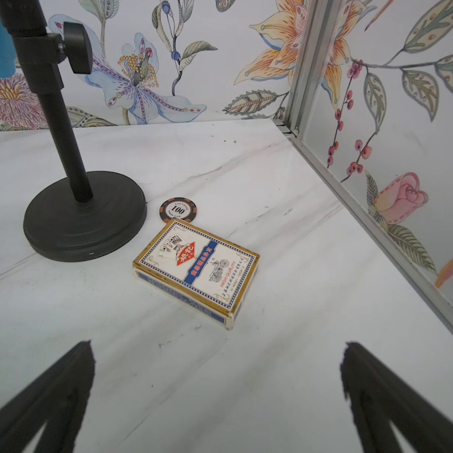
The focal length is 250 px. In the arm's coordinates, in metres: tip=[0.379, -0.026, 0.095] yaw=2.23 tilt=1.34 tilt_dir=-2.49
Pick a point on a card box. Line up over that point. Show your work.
Card box: at (196, 270)
Where the gripper would land: (211, 424)
Gap right in the picture ≈ -0.015 m
Gap up in the picture ≈ 0.086 m
Picture right, in the arm's axes = (cos(yaw), sin(yaw)) = (cos(2.23), sin(2.23)) = (-0.612, 0.790)
Picture up, in the arm's axes = (-sin(yaw), cos(yaw)) = (-0.790, -0.612)
Move = gap right × picture right + gap up × picture up = -0.015 × (-0.612, 0.790) + 0.086 × (-0.790, -0.612) = (-0.059, -0.064) m
Goal = tip + move = (0.379, -0.026) + (-0.059, -0.064) = (0.320, -0.090) m
Distance to move = √((-0.059)² + (-0.064)²) = 0.087 m
Lined up already (within 0.02 m)? 0.087 ≥ 0.02, so no
